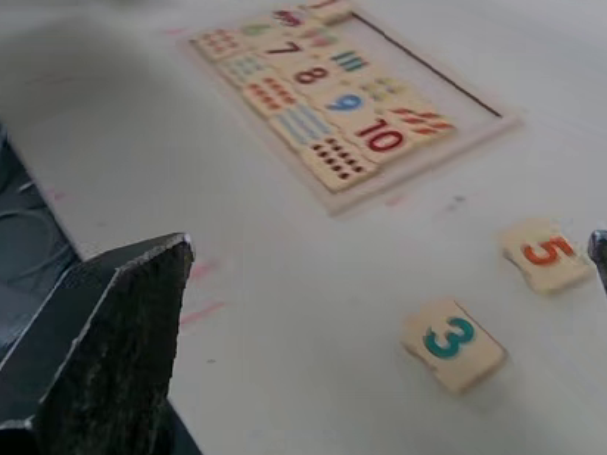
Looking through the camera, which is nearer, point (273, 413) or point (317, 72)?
point (273, 413)

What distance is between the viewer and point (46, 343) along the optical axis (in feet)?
0.214

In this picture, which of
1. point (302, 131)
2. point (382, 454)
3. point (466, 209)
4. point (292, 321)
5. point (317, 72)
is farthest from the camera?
point (317, 72)

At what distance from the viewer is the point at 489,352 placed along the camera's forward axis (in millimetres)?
218

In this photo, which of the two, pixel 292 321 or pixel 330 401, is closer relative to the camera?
pixel 330 401

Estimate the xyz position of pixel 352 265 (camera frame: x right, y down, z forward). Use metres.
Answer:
(0.022, 0.017, 0.255)

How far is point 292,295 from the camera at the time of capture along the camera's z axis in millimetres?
247

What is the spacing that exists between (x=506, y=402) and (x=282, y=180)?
0.499 feet

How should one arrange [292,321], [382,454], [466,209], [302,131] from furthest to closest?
1. [302,131]
2. [466,209]
3. [292,321]
4. [382,454]

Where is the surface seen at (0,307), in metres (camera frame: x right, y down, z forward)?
(-0.241, 0.063, 0.471)

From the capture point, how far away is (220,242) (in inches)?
10.69

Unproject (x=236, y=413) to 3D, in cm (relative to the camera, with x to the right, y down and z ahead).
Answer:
(-2.4, 6.8, 21.3)

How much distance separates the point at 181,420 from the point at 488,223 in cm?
15.8

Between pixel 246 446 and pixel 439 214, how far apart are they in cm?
13.7

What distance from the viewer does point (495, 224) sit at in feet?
0.866

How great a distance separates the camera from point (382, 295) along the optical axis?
0.243 m

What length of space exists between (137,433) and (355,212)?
20.6 centimetres

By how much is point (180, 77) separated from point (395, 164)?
0.525ft

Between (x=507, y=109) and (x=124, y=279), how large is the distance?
0.292 meters

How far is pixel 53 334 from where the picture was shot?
66 millimetres

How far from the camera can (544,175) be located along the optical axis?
28.3 cm

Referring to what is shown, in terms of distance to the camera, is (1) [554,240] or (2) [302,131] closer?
(1) [554,240]

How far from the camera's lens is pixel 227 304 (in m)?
0.247
